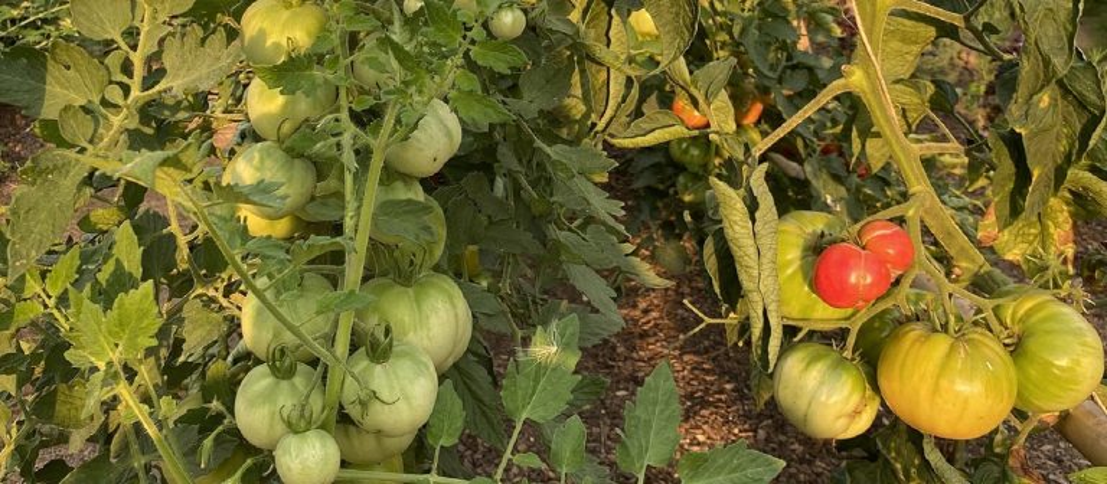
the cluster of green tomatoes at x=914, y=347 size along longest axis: 0.210 metres
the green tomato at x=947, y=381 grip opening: 0.090 metres
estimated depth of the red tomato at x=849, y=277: 0.915 metres
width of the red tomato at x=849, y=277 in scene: 0.050 metres
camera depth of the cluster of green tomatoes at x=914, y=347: 0.928 metres
